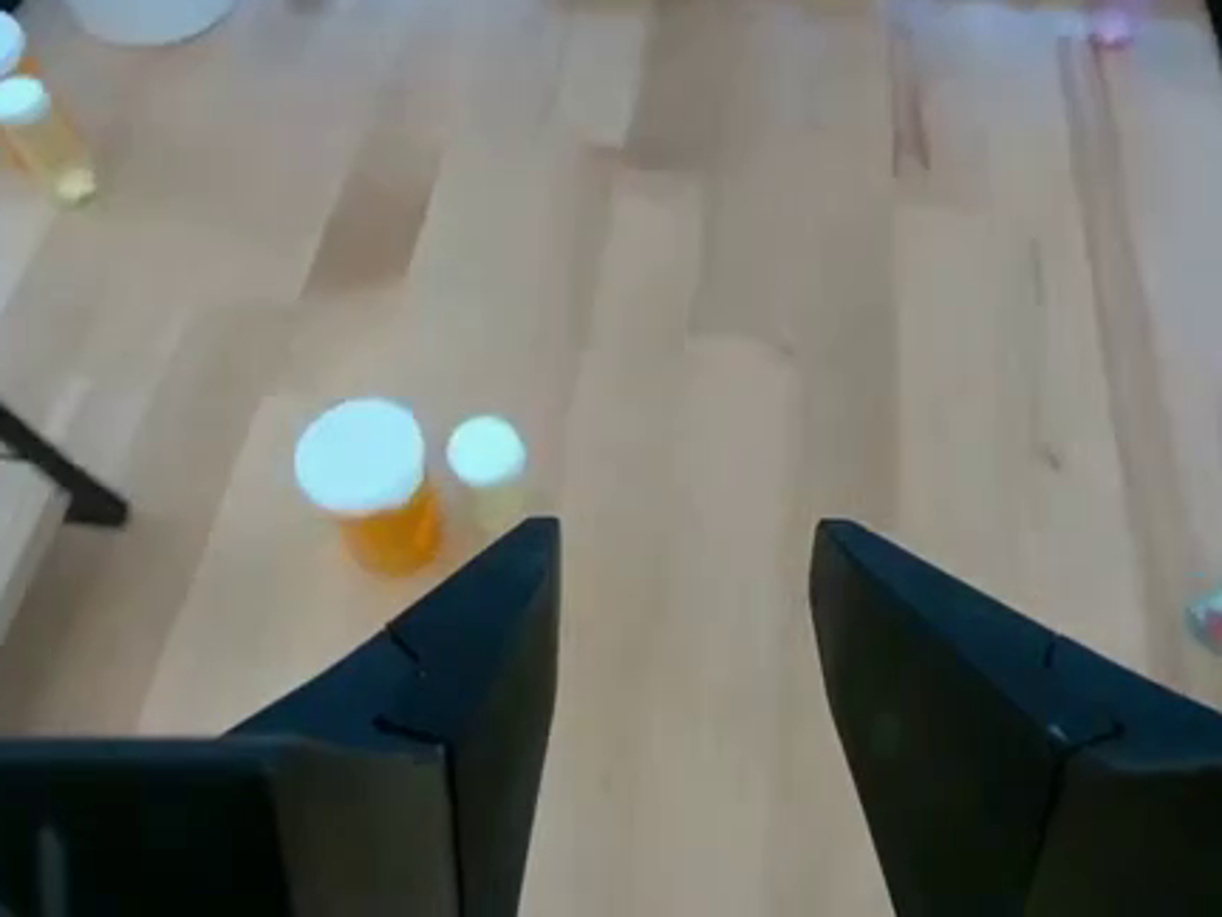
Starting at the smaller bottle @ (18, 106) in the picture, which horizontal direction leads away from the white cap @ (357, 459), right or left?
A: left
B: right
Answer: A
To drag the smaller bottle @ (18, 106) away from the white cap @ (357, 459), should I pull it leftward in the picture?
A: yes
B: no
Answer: A
